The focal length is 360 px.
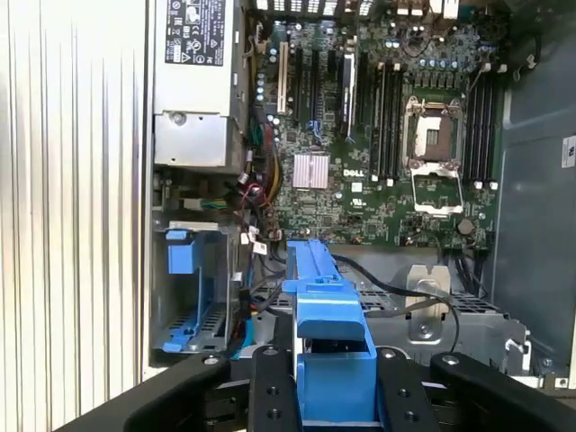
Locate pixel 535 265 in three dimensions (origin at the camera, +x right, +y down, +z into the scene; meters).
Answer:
(0.278, 0.050, 0.395)

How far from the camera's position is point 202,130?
31.5cm

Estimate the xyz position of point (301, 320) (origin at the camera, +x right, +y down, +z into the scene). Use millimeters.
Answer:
(4, 28, 101)

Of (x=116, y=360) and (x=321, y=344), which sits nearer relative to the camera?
(x=321, y=344)

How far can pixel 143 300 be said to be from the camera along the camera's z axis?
12.69 inches

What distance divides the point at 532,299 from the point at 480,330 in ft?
0.229

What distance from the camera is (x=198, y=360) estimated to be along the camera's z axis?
0.348 feet

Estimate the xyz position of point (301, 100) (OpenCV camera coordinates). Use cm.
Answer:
(1.7, -15.5, 45.8)

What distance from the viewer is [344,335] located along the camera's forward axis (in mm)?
101

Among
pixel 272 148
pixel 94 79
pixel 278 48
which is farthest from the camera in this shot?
pixel 278 48

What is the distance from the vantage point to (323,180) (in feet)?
1.511

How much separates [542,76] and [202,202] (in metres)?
0.412

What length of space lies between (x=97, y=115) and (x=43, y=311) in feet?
0.604

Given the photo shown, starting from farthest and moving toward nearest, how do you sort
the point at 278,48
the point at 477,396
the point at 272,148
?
1. the point at 278,48
2. the point at 272,148
3. the point at 477,396

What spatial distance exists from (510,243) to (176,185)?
40.7 centimetres

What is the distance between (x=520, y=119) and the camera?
43.9 centimetres

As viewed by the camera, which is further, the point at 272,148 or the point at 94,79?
the point at 272,148

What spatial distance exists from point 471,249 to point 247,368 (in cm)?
45.8

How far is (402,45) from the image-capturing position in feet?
1.493

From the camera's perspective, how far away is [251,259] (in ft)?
1.348

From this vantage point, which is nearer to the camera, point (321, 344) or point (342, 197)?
point (321, 344)

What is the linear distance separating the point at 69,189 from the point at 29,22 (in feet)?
0.484

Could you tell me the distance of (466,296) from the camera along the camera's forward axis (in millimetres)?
479
